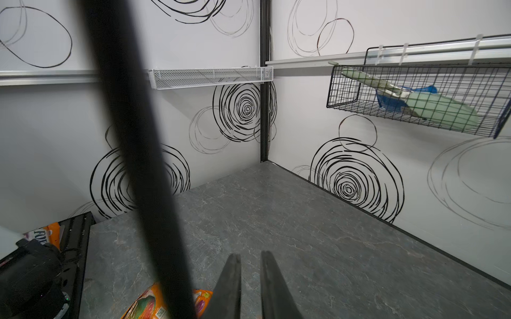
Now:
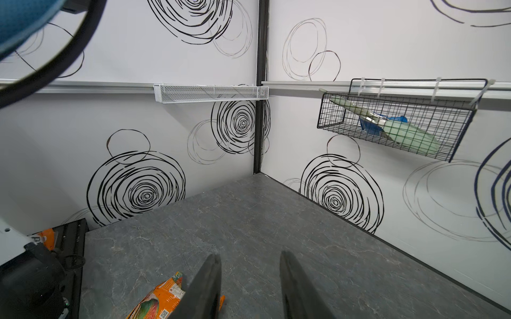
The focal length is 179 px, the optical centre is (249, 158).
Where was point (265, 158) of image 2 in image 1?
[272, 145]
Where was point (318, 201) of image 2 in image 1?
[330, 189]
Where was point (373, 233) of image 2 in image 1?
[391, 222]
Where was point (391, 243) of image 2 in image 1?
[412, 233]
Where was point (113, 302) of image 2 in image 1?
[114, 297]
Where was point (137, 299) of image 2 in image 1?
[137, 294]
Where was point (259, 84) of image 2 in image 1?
[263, 64]
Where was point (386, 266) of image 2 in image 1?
[407, 259]
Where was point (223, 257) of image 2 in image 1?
[227, 250]
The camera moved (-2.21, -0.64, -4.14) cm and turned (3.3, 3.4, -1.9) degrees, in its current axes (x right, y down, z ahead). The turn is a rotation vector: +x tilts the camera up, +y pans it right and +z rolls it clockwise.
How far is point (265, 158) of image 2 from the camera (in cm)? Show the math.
Match in image 1: (272, 145)
Lens distortion: small
Corrected for the turn = (272, 145) rotated by (-3.3, -3.4, 1.9) degrees = (261, 156)
Shift in x = 261 - 265 = -4 px, too small to triangulate
Depth by eye ≈ 97.7 cm
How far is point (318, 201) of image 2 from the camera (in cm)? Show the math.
Match in image 1: (330, 189)
Lens distortion: small
Corrected for the turn = (330, 189) rotated by (-3.3, -3.4, 1.9) degrees = (317, 201)
Shift in x = 317 - 318 = -1 px, too small to triangulate
Depth by eye ≈ 74.7 cm
